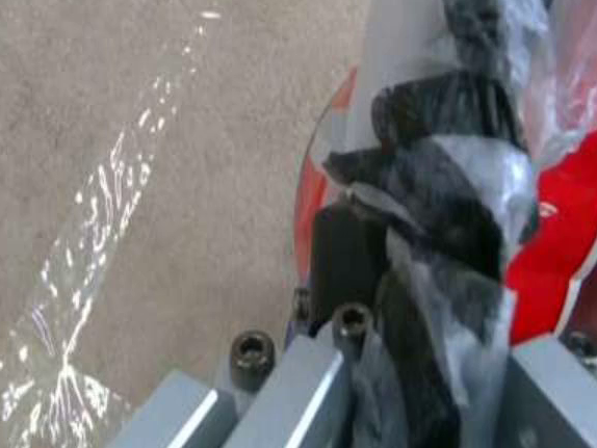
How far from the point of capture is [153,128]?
41.7 centimetres

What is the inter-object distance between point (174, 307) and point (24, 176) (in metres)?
0.134

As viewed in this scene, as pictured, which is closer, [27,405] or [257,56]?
[27,405]

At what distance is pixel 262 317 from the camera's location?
424 millimetres

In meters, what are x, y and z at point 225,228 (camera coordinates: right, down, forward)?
(-0.060, 0.002, 0.422)

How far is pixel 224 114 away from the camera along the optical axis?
0.433 metres

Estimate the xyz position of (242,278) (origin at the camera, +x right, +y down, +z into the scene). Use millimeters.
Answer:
(-45, 32, 421)

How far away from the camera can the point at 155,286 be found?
40.3 centimetres

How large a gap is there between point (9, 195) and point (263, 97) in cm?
20.4

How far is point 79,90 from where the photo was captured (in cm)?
40.7

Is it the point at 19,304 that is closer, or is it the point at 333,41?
the point at 19,304

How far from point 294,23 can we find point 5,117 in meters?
0.242

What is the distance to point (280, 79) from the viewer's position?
0.450m

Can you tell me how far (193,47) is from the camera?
434 mm

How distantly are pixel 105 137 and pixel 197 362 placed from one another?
15.2 cm

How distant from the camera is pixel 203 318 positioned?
40.9cm

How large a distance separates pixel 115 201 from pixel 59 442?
0.137 m

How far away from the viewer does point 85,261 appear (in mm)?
393

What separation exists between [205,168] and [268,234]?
67mm

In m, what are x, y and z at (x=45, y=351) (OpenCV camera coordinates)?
(-0.184, 0.069, 0.381)
